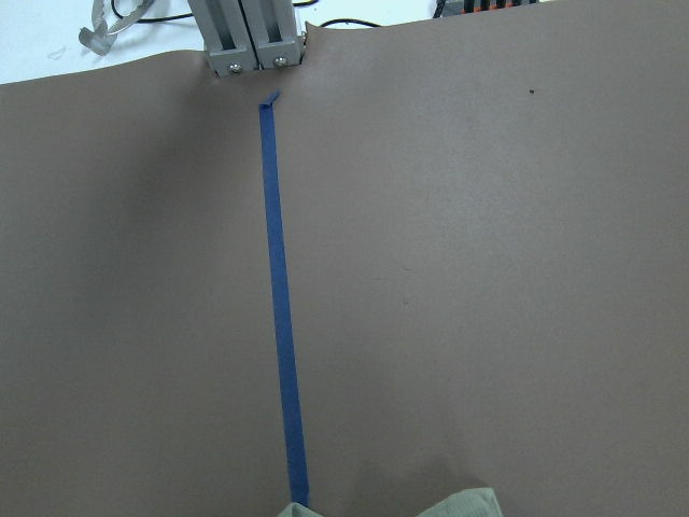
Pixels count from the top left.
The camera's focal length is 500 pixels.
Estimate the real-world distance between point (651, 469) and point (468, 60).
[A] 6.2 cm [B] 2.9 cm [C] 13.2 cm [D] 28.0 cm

D

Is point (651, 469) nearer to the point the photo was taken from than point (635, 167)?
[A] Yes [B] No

A

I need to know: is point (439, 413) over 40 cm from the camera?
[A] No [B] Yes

A

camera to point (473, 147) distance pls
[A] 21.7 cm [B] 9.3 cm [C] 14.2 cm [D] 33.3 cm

D

